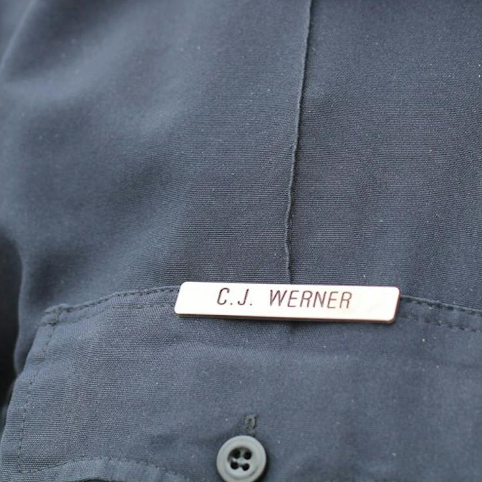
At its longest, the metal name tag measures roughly 59 millimeters.
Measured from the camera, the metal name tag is 452 millimeters away.
